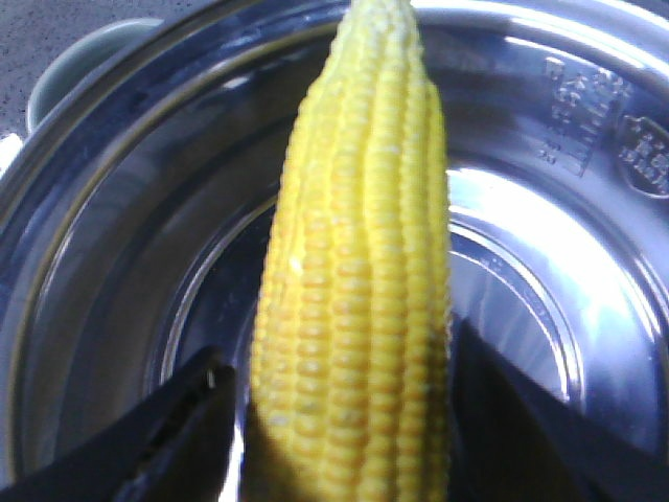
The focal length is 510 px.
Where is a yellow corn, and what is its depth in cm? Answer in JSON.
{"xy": [347, 426], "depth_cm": 8.6}
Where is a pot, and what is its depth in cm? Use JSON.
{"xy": [138, 196], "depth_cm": 17.9}
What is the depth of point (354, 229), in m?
0.10
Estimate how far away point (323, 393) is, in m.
0.09
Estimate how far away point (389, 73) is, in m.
0.11
